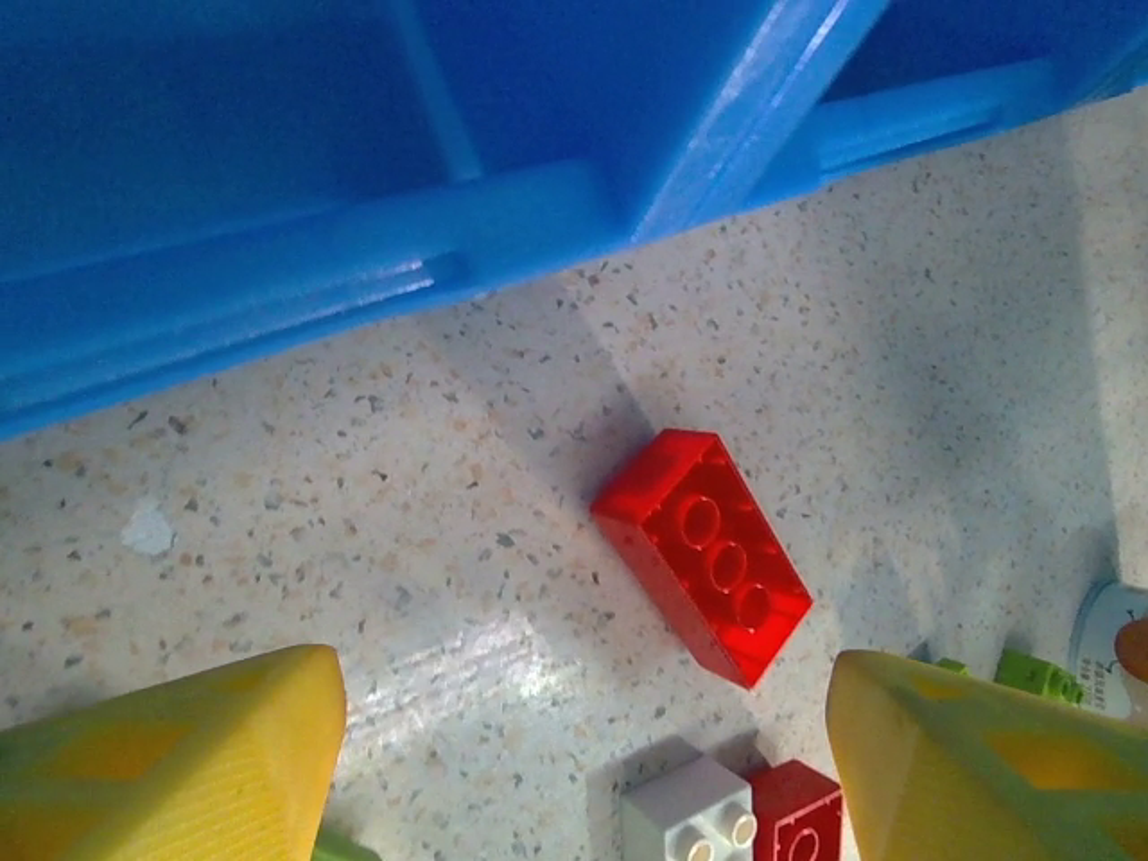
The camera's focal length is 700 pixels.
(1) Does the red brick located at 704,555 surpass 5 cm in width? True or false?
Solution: false
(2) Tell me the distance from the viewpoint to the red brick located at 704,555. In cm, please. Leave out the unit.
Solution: 17.2
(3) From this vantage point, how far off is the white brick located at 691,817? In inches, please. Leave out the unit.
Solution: 7.1
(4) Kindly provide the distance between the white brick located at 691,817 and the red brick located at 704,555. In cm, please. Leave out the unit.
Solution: 7.0
